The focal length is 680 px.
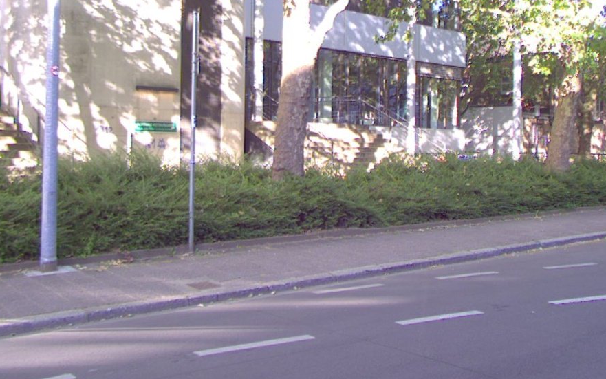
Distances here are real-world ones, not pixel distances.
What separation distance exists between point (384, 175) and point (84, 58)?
315 inches

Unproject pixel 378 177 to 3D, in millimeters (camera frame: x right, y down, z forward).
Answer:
(1469, -244, 13432)

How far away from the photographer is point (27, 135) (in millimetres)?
16338

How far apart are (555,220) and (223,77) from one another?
31.8 feet

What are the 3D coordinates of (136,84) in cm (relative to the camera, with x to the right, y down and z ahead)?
(-434, -261, 1750)

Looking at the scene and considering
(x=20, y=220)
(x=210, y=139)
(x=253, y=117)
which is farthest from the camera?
(x=253, y=117)

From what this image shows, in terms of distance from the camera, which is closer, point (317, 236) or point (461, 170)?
point (317, 236)

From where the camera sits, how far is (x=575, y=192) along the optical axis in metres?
16.5

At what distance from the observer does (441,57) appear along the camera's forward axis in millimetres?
33296

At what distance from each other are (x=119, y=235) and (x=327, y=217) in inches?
148

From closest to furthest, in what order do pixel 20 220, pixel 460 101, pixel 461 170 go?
pixel 20 220 < pixel 461 170 < pixel 460 101

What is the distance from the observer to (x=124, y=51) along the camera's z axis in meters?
17.2

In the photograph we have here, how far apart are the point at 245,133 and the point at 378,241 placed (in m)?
10.8

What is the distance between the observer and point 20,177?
9612 millimetres

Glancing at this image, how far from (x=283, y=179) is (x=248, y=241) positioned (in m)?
1.63

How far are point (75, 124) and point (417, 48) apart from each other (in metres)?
19.7

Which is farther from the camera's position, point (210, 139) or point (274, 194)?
point (210, 139)

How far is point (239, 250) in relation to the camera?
9.56 metres

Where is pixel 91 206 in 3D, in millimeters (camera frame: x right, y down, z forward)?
(-2840, 211, 9094)

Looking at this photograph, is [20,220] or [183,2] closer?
[20,220]

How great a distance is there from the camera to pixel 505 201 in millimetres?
14611

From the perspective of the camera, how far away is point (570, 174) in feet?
54.9

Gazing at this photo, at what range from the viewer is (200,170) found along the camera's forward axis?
11442 mm
